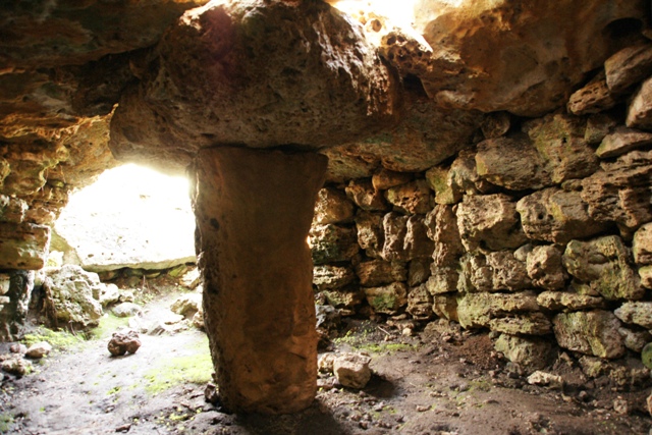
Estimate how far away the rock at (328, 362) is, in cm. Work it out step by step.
Endpoints: (327, 352), (327, 373)
Real span ≈ 14.2 cm
Span in pixels = 373 - 352 = 21 px
Focal length ≈ 430 px
Distance = focal length * real span / span in pixels = 430 * 14.2 / 21 = 290.8 cm
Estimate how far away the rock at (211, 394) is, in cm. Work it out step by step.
Endpoints: (210, 382), (212, 404)
Real span ≈ 13.3 cm
Span in pixels = sqrt((212 - 210)^2 + (404 - 382)^2) = 22 px
Distance = focal length * real span / span in pixels = 430 * 13.3 / 22 = 260.0 cm
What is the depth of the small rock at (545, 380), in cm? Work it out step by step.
Endpoints: (527, 376), (563, 383)
Real span ≈ 27.1 cm
Span in pixels = sqrt((563 - 527)^2 + (383 - 376)^2) = 37 px
Distance = focal length * real span / span in pixels = 430 * 27.1 / 37 = 314.9 cm
